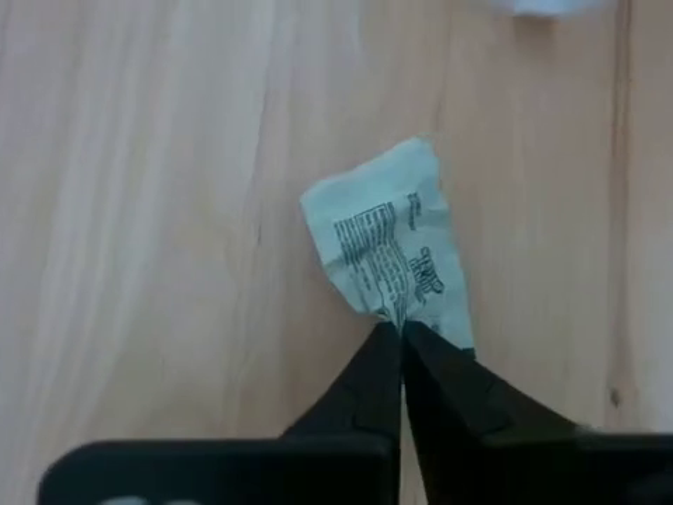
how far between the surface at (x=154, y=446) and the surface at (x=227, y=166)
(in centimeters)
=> approx. 9.1 centimeters
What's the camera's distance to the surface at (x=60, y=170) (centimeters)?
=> approx. 11.6 centimeters
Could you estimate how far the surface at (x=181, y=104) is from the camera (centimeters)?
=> approx. 12.0 centimeters
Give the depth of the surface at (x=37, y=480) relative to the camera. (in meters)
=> approx. 0.106 meters
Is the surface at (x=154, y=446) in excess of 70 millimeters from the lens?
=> no
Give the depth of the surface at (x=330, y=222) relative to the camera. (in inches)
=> approx. 4.3 inches
